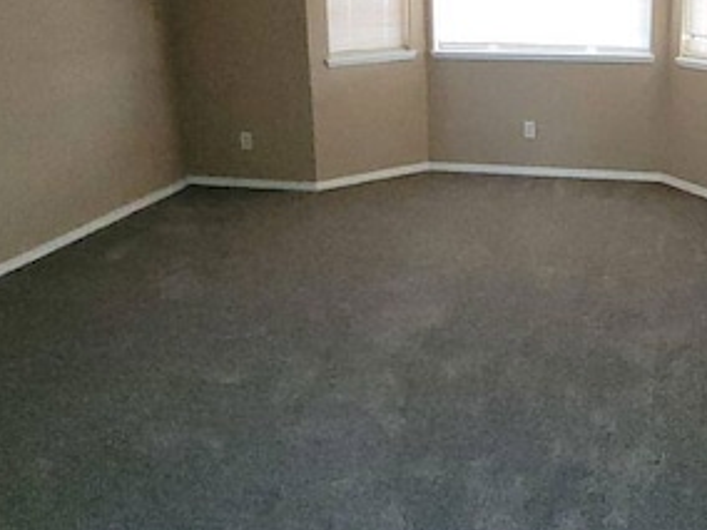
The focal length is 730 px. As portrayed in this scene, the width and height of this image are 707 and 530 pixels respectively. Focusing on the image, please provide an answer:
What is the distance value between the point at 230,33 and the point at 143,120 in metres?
0.77

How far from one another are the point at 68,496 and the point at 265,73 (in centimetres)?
310

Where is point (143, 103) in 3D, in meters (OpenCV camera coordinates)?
(-1.29, -1.05, 4.89)

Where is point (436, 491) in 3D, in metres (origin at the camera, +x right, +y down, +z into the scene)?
(0.26, 0.63, 2.24)

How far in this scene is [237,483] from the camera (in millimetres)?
2388

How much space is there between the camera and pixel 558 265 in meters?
3.62

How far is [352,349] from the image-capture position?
3.05 m

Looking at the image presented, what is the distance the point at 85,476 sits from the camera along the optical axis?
8.21 feet

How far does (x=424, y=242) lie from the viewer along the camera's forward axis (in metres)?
4.05

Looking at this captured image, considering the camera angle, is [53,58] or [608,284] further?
[53,58]

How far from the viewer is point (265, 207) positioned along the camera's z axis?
15.8 ft

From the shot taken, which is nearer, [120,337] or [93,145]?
[120,337]

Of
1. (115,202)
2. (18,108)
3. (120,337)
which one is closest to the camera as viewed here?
(120,337)

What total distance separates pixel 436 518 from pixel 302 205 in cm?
295

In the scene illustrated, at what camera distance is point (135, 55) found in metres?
4.76

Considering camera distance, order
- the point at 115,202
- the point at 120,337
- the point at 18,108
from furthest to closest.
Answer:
the point at 115,202 → the point at 18,108 → the point at 120,337

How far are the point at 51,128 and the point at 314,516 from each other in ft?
9.44

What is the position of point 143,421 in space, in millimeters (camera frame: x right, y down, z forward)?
(-653, 484, 2735)

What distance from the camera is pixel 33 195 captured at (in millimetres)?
4211

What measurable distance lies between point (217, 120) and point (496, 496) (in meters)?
3.64

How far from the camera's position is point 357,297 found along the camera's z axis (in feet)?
11.5

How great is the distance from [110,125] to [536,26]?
2750 mm
